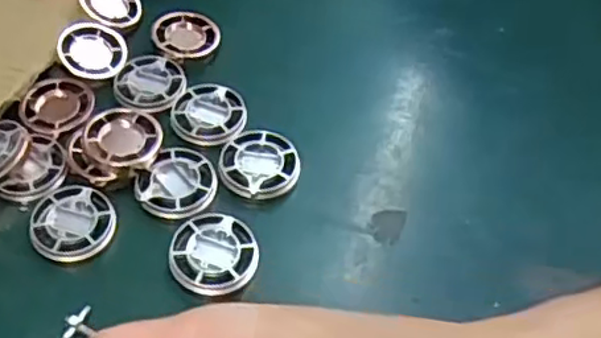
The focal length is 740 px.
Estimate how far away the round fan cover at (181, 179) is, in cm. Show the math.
Edge pixels: (133, 185), (218, 185)
Actual size ≈ 4.1 cm
Apparent size = 218 − 133 = 85 px
Depth = focal length × actual size ÷ apparent size = 740 × 4.1 ÷ 85 = 35.7 cm
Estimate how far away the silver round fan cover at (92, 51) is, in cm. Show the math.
Edge pixels: (56, 51), (128, 51)
Actual size ≈ 4.1 cm
Apparent size = 128 − 56 = 72 px
Depth = focal length × actual size ÷ apparent size = 740 × 4.1 ÷ 72 = 42.1 cm
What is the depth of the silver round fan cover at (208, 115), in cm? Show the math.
Edge pixels: (169, 115), (247, 115)
Actual size ≈ 4.1 cm
Apparent size = 247 − 169 = 78 px
Depth = focal length × actual size ÷ apparent size = 740 × 4.1 ÷ 78 = 38.9 cm
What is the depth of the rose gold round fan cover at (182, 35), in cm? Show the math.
Edge pixels: (150, 35), (221, 35)
Actual size ≈ 4.1 cm
Apparent size = 221 − 150 = 71 px
Depth = focal length × actual size ÷ apparent size = 740 × 4.1 ÷ 71 = 42.7 cm
